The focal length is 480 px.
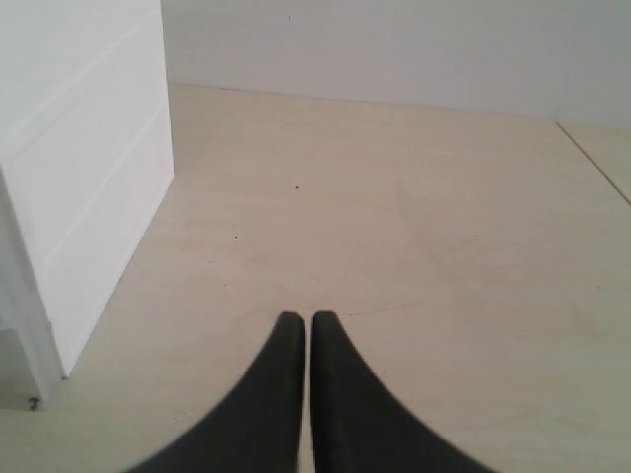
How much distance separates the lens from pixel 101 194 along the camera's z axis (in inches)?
11.17

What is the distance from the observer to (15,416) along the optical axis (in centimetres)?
23.7

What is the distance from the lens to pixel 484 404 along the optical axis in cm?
26.4

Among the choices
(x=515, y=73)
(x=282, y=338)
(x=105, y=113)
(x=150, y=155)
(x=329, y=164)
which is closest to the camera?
(x=282, y=338)

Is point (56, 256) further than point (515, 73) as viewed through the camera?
No

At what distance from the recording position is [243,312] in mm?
306

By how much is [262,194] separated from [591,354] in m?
0.269

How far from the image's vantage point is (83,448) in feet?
0.744

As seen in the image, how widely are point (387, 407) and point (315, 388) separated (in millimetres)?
23

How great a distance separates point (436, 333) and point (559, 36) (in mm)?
449

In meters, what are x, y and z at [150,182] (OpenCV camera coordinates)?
(-0.125, -0.026, 0.372)

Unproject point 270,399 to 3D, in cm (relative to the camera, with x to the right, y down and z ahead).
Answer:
(-0.7, 2.9, 7.8)

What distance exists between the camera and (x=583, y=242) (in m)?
0.405

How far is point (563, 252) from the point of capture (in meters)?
0.391

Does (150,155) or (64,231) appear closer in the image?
(64,231)

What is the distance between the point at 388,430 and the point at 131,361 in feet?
0.766

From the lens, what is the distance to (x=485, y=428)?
0.252m

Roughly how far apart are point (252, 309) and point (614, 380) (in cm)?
21.9

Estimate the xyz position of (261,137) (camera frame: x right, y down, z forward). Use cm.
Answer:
(-5.6, -8.5, 51.9)

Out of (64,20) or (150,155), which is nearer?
(64,20)

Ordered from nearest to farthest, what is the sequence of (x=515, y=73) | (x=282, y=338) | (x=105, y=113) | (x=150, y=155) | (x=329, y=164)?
(x=282, y=338)
(x=105, y=113)
(x=150, y=155)
(x=329, y=164)
(x=515, y=73)

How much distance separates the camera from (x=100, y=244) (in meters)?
0.286

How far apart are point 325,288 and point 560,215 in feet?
0.800
